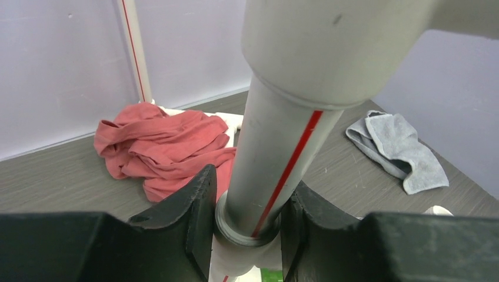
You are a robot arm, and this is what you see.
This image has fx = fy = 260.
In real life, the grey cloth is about 22.0 cm long.
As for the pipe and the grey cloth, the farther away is the grey cloth.
